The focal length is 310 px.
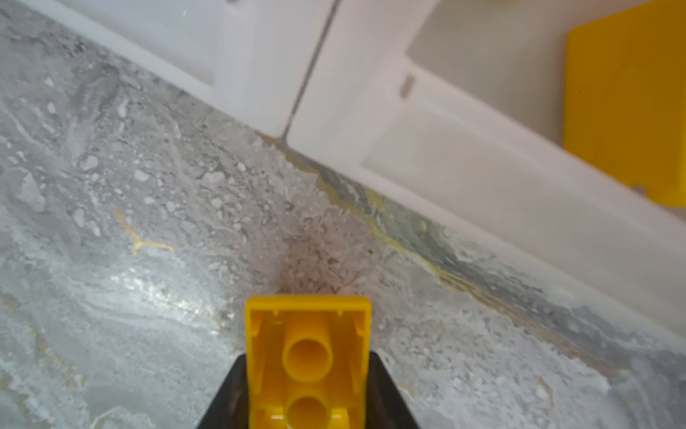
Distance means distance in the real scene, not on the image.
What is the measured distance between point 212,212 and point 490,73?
0.303 feet

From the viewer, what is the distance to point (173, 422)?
4.37 inches

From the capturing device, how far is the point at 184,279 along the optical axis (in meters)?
0.099

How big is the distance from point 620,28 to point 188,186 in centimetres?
12.0

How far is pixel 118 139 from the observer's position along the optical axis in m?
0.087

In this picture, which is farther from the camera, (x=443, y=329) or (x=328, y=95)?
(x=443, y=329)

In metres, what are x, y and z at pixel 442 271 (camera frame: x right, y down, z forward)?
(0.033, 0.017, 0.112)

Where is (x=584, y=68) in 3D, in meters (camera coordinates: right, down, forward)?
(0.065, -0.038, 0.093)

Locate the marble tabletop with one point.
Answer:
[50, 233]

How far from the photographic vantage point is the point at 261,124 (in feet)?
0.206

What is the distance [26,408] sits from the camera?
0.335ft

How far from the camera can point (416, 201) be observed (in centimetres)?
6.9

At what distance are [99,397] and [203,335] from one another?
0.044 metres

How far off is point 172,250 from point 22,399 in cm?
7.6

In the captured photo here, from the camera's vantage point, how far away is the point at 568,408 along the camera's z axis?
0.432ft

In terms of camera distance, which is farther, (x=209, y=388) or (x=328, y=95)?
(x=209, y=388)

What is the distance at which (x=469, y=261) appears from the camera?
112 millimetres

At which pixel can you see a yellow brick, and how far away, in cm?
(308, 409), 8.8 cm

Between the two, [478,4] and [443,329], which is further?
[443,329]
